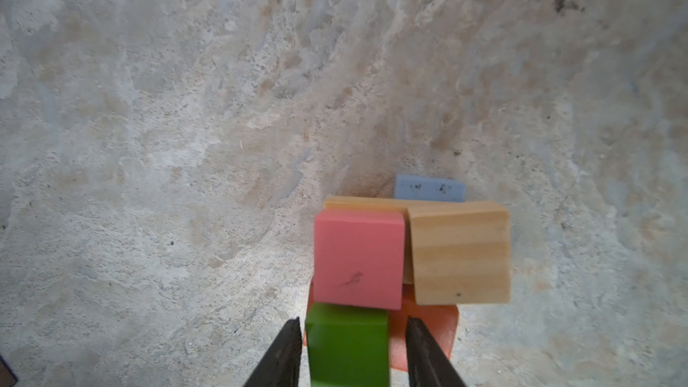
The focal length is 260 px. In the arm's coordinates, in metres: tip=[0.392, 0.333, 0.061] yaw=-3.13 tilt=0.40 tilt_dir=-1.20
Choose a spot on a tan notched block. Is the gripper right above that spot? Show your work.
Tan notched block: at (461, 233)
Spot straight below the gripper: (349, 334)
Offset right in the picture: about 0.037 m
Offset up in the picture: about 0.038 m
Picture right, in the arm's axes = (cos(yaw), sin(yaw)) = (cos(-3.13), sin(-3.13)) = (-1.000, -0.012)
Picture up, in the arm's axes = (-sin(yaw), cos(yaw)) = (0.012, -1.000)
Move = offset right * picture right + offset up * picture up = 0.037 * (-1.000, -0.012) + 0.038 * (0.012, -1.000) = (-0.037, -0.038) m
Target = tip + move = (0.392, 0.333) + (-0.037, -0.038) = (0.355, 0.295) m
Length of the move = sqrt((-0.037)^2 + (-0.038)^2) = 0.053 m
Lined up (within 0.02 m)? 0.053 >= 0.02, so no
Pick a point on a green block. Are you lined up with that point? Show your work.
Green block: at (347, 332)
Spot straight below the gripper: (349, 334)
Offset right in the picture: about 0.001 m
Offset up in the picture: about 0.006 m
Picture right, in the arm's axes = (cos(yaw), sin(yaw)) = (cos(-3.13), sin(-3.13)) = (-1.000, -0.012)
Picture up, in the arm's axes = (-sin(yaw), cos(yaw)) = (0.012, -1.000)
Move = offset right * picture right + offset up * picture up = 0.001 * (-1.000, -0.012) + 0.006 * (0.012, -1.000) = (-0.001, -0.006) m
Target = tip + move = (0.392, 0.333) + (-0.001, -0.006) = (0.391, 0.327) m
Length of the move = sqrt((-0.001)^2 + (-0.006)^2) = 0.006 m
Lined up (within 0.02 m)? 0.006 < 0.02, so yes
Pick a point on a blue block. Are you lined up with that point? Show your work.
Blue block: at (412, 187)
Spot straight below the gripper: (349, 334)
Offset right in the picture: about 0.025 m
Offset up in the picture: about 0.048 m
Picture right, in the arm's axes = (cos(yaw), sin(yaw)) = (cos(-3.13), sin(-3.13)) = (-1.000, -0.012)
Picture up, in the arm's axes = (-sin(yaw), cos(yaw)) = (0.012, -1.000)
Move = offset right * picture right + offset up * picture up = 0.025 * (-1.000, -0.012) + 0.048 * (0.012, -1.000) = (-0.024, -0.048) m
Target = tip + move = (0.392, 0.333) + (-0.024, -0.048) = (0.368, 0.285) m
Length of the move = sqrt((-0.024)^2 + (-0.048)^2) = 0.054 m
Lined up (within 0.02 m)? 0.054 >= 0.02, so no
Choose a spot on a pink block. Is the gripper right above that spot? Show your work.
Pink block: at (359, 238)
Spot straight below the gripper: (349, 334)
Offset right in the picture: about 0.004 m
Offset up in the picture: about 0.035 m
Picture right, in the arm's axes = (cos(yaw), sin(yaw)) = (cos(-3.13), sin(-3.13)) = (-1.000, -0.012)
Picture up, in the arm's axes = (-sin(yaw), cos(yaw)) = (0.012, -1.000)
Move = offset right * picture right + offset up * picture up = 0.004 * (-1.000, -0.012) + 0.035 * (0.012, -1.000) = (-0.004, -0.035) m
Target = tip + move = (0.392, 0.333) + (-0.004, -0.035) = (0.388, 0.298) m
Length of the move = sqrt((-0.004)^2 + (-0.035)^2) = 0.035 m
Lined up (within 0.02 m)? 0.035 >= 0.02, so no
